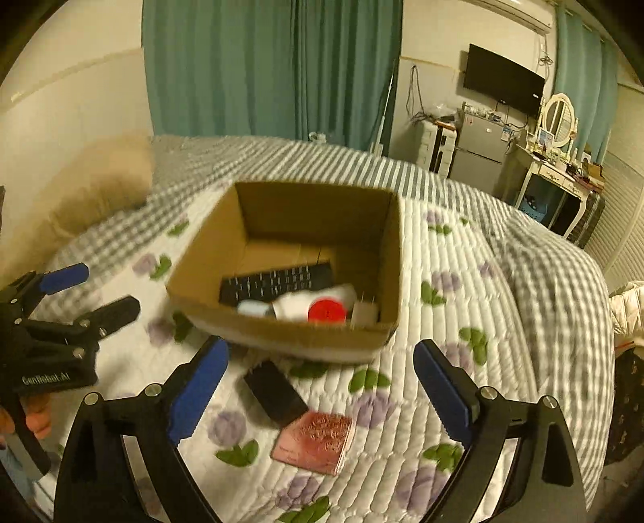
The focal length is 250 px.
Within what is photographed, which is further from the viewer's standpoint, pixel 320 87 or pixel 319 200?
pixel 320 87

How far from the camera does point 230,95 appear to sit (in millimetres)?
1176

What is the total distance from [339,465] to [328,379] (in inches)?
3.99

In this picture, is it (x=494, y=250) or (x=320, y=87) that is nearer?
(x=494, y=250)

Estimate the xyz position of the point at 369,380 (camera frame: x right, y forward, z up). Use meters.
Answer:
(0.052, 0.251, -0.122)

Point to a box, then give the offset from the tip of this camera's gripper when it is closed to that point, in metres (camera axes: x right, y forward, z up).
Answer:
(282, 334), offset (-0.035, 0.080, -0.019)

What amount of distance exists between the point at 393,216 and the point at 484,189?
6.220ft

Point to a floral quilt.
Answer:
[443, 258]

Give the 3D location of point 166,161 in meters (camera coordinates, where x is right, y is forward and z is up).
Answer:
(-0.376, 0.471, 0.262)

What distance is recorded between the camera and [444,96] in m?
1.50

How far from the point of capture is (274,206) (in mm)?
338

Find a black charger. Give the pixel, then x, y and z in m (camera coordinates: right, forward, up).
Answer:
(276, 394), at (-0.044, 0.217, -0.121)

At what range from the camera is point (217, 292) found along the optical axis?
30.7cm

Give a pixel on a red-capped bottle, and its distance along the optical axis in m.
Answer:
[322,308], 0.230 m

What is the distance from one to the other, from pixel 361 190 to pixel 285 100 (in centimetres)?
207.9

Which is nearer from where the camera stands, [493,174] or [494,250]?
[494,250]

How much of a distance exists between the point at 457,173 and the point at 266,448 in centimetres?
200.9

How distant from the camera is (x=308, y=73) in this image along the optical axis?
1.75 metres

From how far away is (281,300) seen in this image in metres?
0.28

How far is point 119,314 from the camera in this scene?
11.7 centimetres

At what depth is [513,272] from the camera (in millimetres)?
264

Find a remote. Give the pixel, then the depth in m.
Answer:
(278,282), 0.314 m
